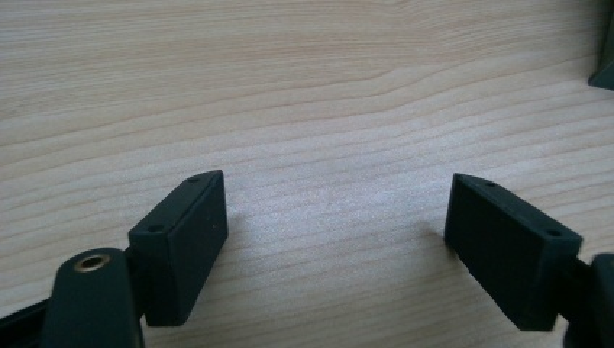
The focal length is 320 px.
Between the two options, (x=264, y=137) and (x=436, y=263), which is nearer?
(x=436, y=263)

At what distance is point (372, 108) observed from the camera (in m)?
0.135

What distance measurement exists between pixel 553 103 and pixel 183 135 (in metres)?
0.160

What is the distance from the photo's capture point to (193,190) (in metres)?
0.079

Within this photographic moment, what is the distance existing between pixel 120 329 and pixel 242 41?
0.455ft

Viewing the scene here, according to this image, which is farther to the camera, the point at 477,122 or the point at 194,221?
the point at 477,122

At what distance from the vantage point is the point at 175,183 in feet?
0.384

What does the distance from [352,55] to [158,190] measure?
0.104m

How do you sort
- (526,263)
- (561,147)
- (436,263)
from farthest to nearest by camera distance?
(561,147) > (436,263) > (526,263)

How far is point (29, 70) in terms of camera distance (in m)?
0.142

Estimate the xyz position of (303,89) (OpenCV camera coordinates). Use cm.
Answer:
(-0.2, -3.8, 14.0)

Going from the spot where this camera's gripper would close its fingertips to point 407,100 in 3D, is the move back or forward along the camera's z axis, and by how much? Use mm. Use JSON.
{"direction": "forward", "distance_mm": 24}

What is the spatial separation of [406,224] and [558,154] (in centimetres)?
7.3

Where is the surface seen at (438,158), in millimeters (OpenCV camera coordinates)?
(52, -6, 124)

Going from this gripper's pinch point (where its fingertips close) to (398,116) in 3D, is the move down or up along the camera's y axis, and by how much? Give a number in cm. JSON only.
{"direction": "up", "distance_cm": 3.2}

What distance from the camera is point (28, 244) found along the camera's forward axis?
0.105 m

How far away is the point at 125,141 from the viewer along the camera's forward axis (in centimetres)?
12.5

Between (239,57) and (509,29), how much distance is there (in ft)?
0.451

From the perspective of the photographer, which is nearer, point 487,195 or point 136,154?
point 487,195

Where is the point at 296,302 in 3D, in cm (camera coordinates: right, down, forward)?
(-0.3, 4.0, 9.8)

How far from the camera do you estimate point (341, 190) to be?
0.117 m

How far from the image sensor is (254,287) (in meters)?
0.100

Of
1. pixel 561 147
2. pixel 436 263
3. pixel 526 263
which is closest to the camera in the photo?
pixel 526 263

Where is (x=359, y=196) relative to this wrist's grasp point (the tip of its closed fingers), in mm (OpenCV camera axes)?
(10, 1, 2)

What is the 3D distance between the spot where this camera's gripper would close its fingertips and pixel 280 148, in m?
0.029

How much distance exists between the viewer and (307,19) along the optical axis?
0.161m
